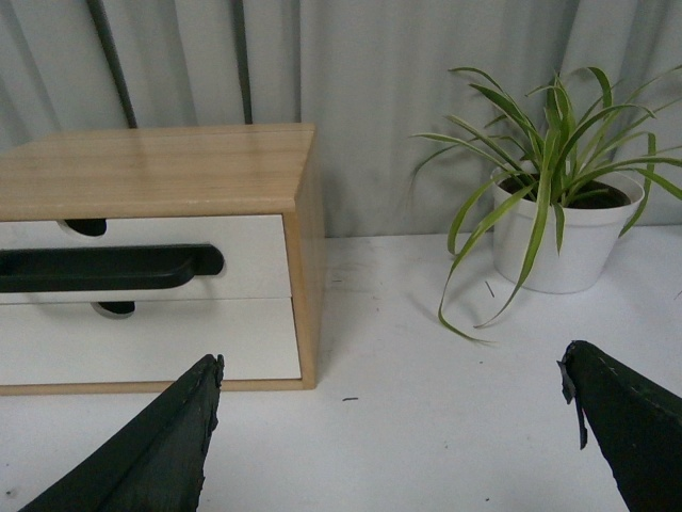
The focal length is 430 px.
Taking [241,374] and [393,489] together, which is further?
[241,374]

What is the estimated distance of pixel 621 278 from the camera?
57.3cm

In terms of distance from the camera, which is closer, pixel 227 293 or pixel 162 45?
pixel 227 293

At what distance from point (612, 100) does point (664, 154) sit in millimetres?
120

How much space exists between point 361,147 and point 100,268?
1.311ft

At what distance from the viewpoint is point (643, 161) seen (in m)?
0.436

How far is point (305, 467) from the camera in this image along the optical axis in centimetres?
36.1

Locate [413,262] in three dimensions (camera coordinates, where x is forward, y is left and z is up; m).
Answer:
(0.630, -0.108, -0.003)

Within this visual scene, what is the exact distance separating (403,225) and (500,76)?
25.5 cm

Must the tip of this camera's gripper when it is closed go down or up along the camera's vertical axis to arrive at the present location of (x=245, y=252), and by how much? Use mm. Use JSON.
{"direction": "up", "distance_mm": 30}

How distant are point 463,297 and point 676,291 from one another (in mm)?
275

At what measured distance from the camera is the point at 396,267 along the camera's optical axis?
2.044 ft

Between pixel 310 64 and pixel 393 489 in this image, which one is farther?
pixel 310 64

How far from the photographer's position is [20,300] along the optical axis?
360mm

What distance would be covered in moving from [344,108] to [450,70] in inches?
5.80

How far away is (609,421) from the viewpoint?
8.6 centimetres

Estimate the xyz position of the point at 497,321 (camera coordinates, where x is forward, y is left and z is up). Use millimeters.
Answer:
(510, -188, -73)

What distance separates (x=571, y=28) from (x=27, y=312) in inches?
26.12

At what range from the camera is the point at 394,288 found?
577 millimetres

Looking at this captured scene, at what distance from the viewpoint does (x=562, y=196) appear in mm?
536

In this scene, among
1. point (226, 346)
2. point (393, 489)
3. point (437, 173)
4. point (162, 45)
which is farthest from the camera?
point (437, 173)

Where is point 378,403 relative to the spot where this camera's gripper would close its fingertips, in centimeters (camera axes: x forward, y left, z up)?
(31.4, -2.9, -11.7)

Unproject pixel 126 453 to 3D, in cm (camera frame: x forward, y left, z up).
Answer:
(6.9, 3.5, -3.1)

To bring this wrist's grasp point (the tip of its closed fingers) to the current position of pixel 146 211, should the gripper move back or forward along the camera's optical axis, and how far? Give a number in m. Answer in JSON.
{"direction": "forward", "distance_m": 0.221}

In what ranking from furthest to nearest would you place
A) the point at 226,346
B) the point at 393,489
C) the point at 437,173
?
the point at 437,173, the point at 226,346, the point at 393,489

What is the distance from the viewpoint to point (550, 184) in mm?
497

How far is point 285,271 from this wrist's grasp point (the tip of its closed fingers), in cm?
25.3
